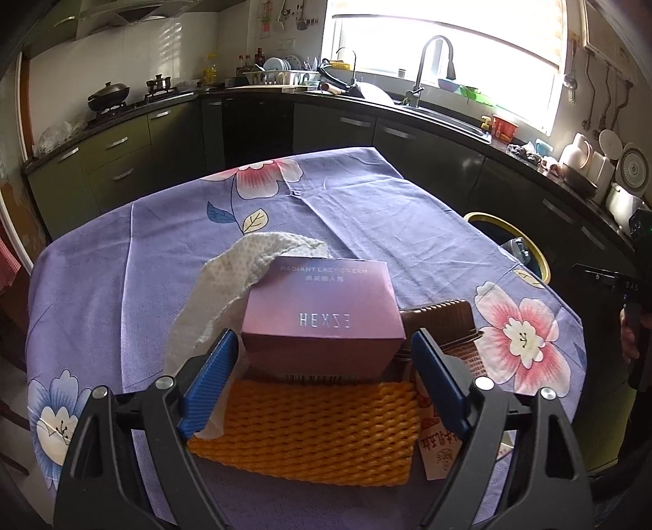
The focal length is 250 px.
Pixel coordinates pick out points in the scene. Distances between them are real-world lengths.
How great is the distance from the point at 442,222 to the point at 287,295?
0.300 metres

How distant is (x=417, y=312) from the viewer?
138mm

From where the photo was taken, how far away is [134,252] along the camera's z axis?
232mm

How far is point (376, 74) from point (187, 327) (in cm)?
155.4

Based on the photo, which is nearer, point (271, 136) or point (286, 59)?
point (271, 136)

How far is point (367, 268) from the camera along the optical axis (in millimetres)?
142

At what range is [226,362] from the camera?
0.321ft

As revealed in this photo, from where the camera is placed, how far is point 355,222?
312 millimetres

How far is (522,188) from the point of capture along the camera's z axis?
1.903 feet

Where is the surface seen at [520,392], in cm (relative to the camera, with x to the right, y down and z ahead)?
(18.0, 11.4, 15.5)

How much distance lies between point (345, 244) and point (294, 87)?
3.571 ft

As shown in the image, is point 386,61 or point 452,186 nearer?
point 452,186

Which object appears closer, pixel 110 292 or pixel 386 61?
pixel 110 292

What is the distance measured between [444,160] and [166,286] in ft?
2.748

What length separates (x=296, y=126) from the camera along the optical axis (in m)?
0.997

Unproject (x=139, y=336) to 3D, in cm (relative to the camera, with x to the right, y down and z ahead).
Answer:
(-15.8, 6.0, 16.6)

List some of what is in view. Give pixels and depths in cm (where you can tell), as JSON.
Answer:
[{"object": "pink box", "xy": [322, 310], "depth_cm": 11.9}, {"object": "red-and-white carton", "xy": [440, 440], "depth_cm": 11.0}, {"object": "brown ridged tray", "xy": [444, 326], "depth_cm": 13.6}, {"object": "desk", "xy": [367, 212], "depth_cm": 33.2}, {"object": "orange foam net", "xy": [310, 432]}, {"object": "white paper towel", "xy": [232, 277], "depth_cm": 14.0}]

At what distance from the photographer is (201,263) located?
237mm
